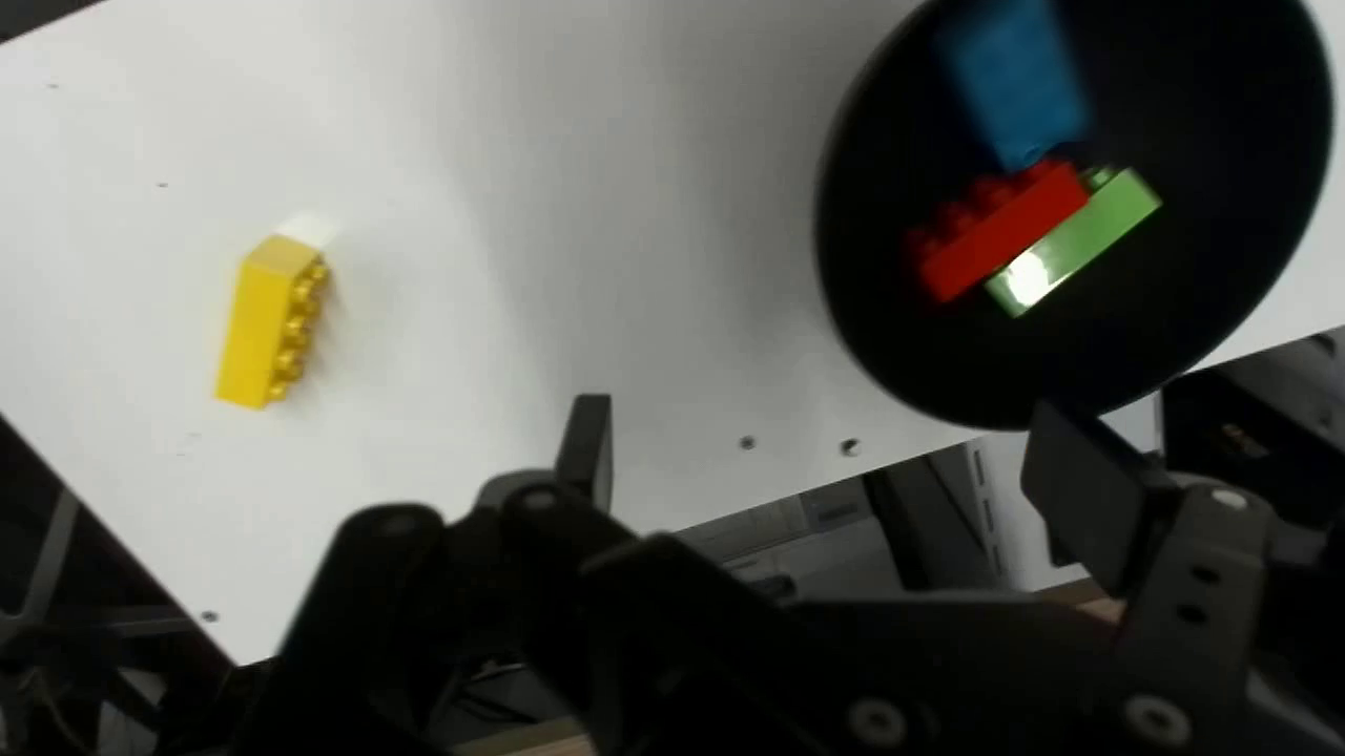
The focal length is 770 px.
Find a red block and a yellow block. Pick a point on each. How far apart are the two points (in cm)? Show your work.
Red block: at (988, 227), depth ≈ 28.5 cm
Yellow block: at (282, 276), depth ≈ 28.6 cm
Gap across the image ≈ 26.2 cm
Depth gap = 28.6 - 28.5 = 0.1 cm
Total distance = √(gap across the image² + depth gap²) = √(26.2² + 0.1²) = 26.2 cm
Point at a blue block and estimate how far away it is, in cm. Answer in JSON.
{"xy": [1001, 43], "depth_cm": 25.5}
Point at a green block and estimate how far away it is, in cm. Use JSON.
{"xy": [1122, 201], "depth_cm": 27.8}
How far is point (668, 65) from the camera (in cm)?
28.8
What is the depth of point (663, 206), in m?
0.313
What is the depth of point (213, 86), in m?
0.282
